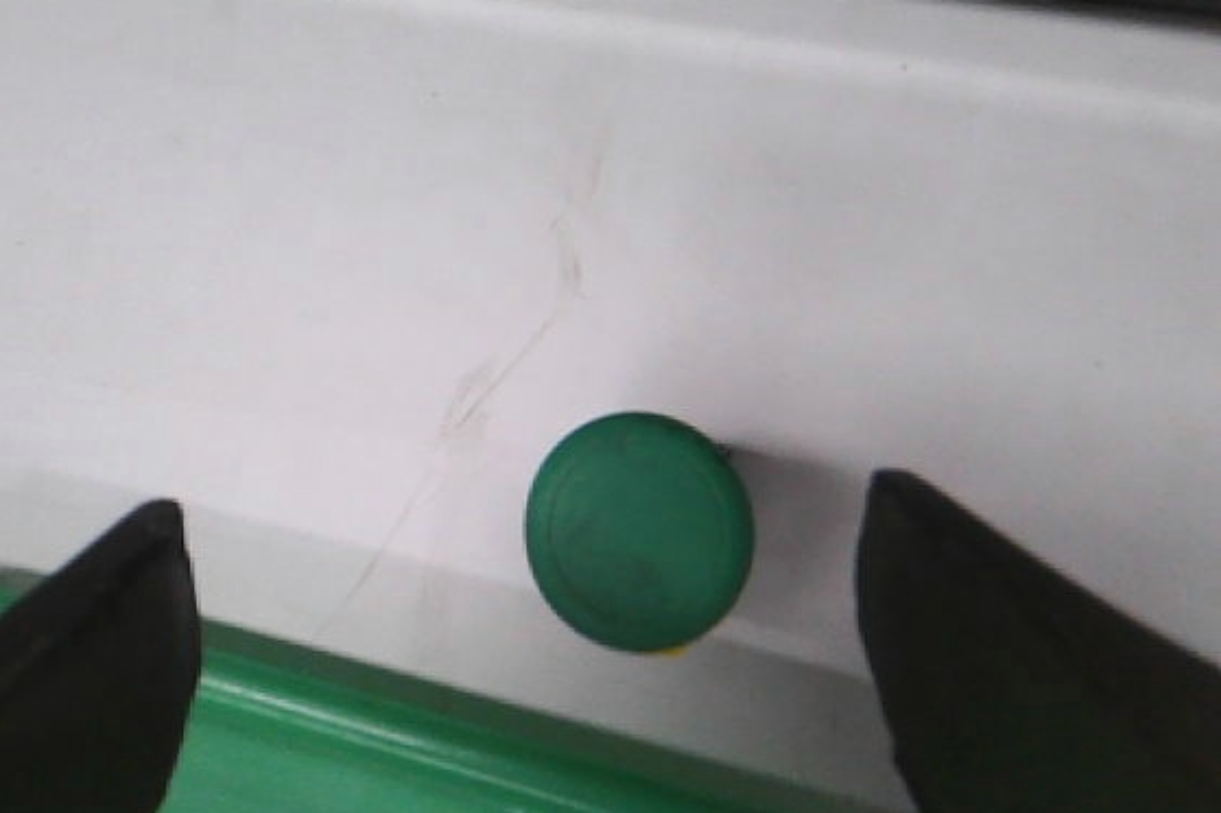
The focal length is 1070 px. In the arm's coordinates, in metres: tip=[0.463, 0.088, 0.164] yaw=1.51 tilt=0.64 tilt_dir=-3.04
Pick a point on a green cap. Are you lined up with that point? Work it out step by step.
Green cap: at (643, 529)
Going straight down, the gripper lands at: (590, 569)
Offset right in the picture ~ 0.009 m
Offset up in the picture ~ 0.006 m
Picture right, in the arm's axes = (cos(yaw), sin(yaw)) = (cos(1.51), sin(1.51)) = (0.061, 0.998)
Picture up, in the arm's axes = (-sin(yaw), cos(yaw)) = (-0.998, 0.061)
Move = offset right * picture right + offset up * picture up = 0.009 * (0.061, 0.998) + 0.006 * (-0.998, 0.061) = (-0.005, 0.009) m
Goal = tip + move = (0.463, 0.088) + (-0.005, 0.009) = (0.458, 0.097) m
Length of the move = sqrt((-0.005)**2 + 0.009**2) = 0.010 m
Lined up (within 0.02 m)? 0.010 < 0.02, so yes
